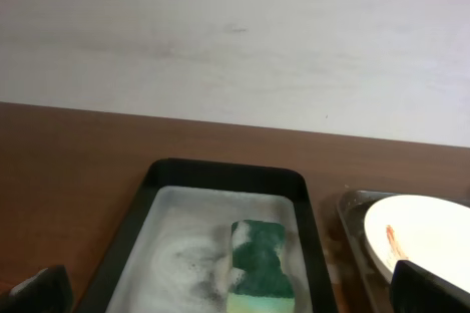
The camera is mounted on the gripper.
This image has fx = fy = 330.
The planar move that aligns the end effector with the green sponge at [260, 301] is 2.2 cm right and 13.6 cm down.
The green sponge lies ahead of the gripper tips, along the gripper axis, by 11.2 cm.
